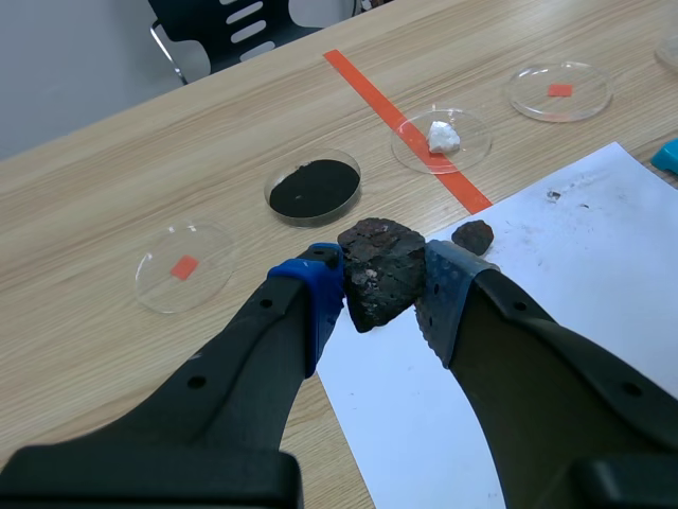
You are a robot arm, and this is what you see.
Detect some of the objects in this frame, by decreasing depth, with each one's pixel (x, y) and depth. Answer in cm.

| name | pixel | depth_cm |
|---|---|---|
| petri dish | [528, 91] | 40.9 |
| orange tape strip | [555, 89] | 40.4 |
| petri dish | [476, 137] | 38.6 |
| petri dish | [313, 188] | 38.1 |
| black powder | [317, 188] | 38.0 |
| white chunk | [442, 138] | 37.4 |
| petri dish | [188, 263] | 35.8 |
| orange tape strip | [185, 266] | 35.7 |
| orange tape strip | [457, 183] | 35.6 |
| white paper sheet | [594, 241] | 29.8 |
| blue plastic object | [324, 283] | 12.6 |
| blue plastic object | [451, 269] | 12.4 |

